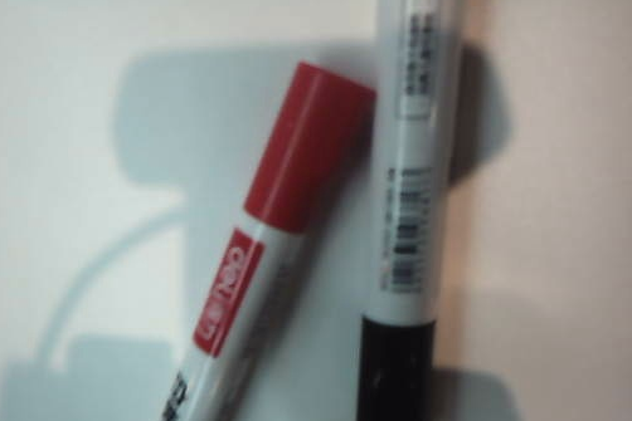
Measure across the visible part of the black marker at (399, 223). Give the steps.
True span ≈ 1.3 cm
Edge pixels: (371, 222), (440, 226)
Apparent span = √((440 − 371)² + (226 − 222)²) = 69 px
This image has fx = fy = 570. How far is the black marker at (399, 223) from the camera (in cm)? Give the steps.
Depth = focal length × true span ÷ apparent span = 570 × 1.3 ÷ 69 = 10.7 cm
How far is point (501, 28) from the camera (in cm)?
10.7
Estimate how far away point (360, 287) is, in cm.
12.8
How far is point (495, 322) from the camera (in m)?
0.12
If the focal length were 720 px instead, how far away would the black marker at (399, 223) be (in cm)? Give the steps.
Depth = focal length × true span ÷ apparent span = 720 × 1.3 ÷ 69 = 13.6 cm
